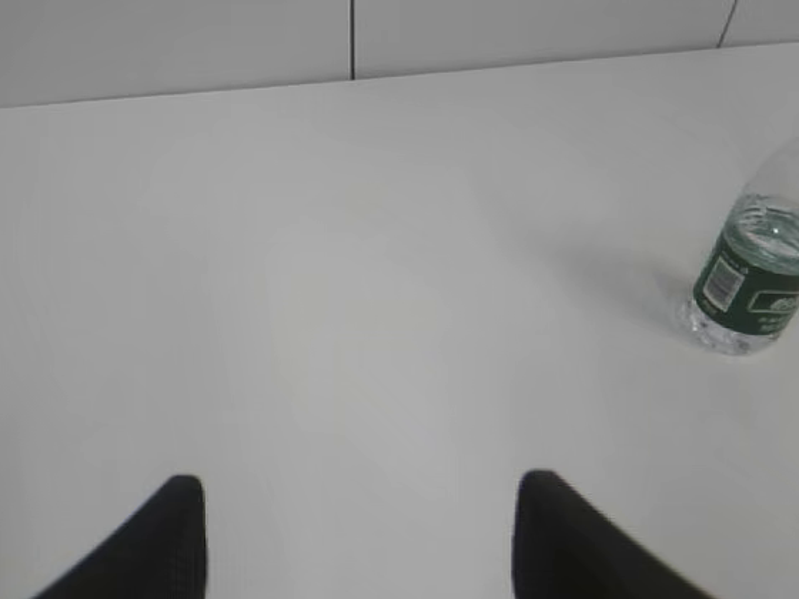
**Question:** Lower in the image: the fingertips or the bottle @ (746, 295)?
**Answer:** In the image, the fingertips appear lower than the bottle @ (746, 295).

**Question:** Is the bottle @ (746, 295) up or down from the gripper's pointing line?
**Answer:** The gripper should go down.

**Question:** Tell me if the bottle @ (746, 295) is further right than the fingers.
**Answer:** yes

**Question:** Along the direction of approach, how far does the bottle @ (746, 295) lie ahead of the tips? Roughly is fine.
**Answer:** It's 31 cm.

